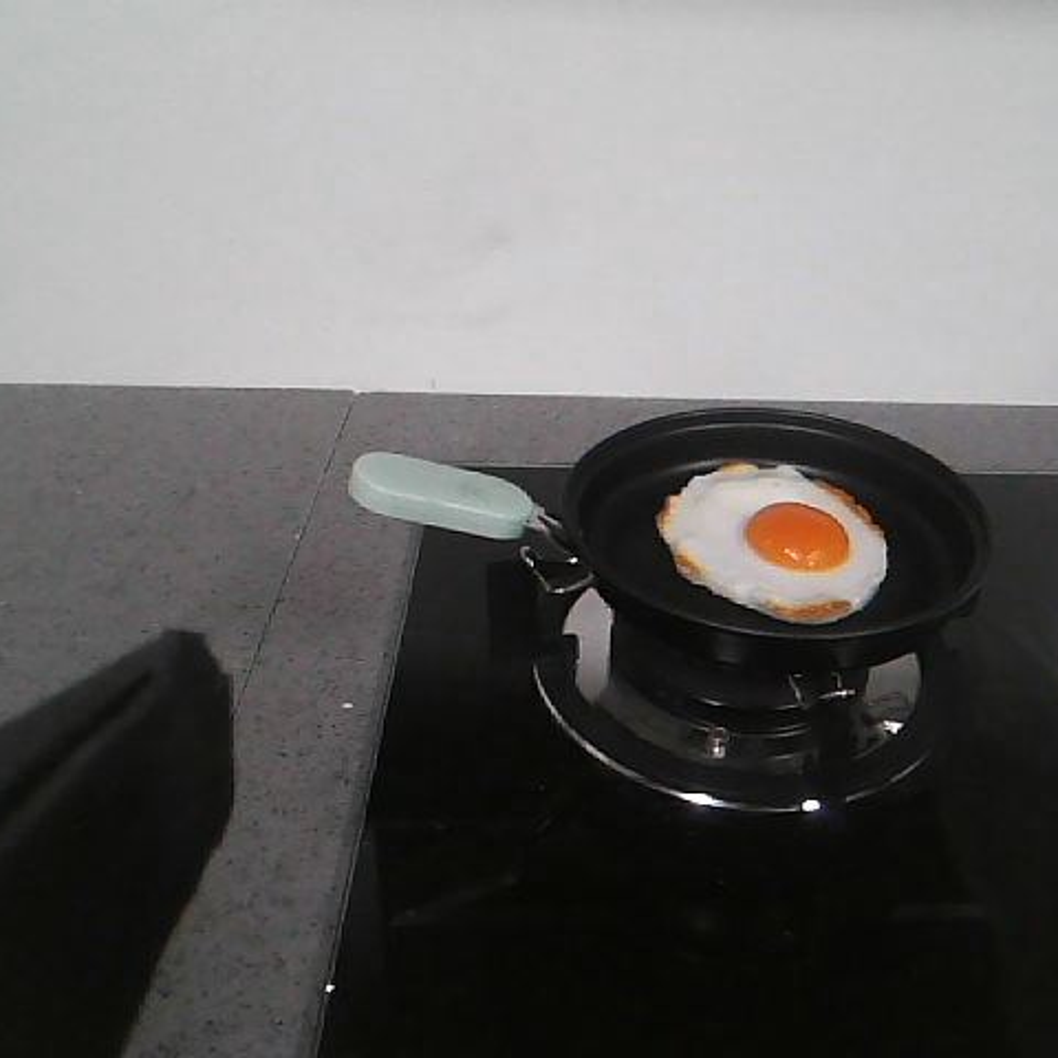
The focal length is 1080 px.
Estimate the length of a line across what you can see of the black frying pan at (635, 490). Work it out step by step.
Actual size ≈ 22.8 cm
Edge pixels: (354, 484), (983, 566)
Size in the image = √((983 − 354)² + (566 − 484)²) = 634 px
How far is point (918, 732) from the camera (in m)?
0.430
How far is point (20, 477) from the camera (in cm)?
58.7
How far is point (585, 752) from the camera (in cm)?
42.2
